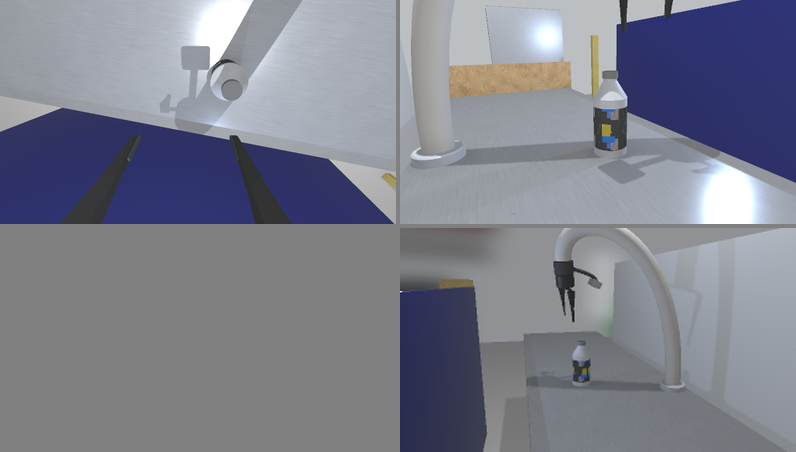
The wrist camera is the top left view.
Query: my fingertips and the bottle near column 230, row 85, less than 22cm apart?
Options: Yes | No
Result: Yes
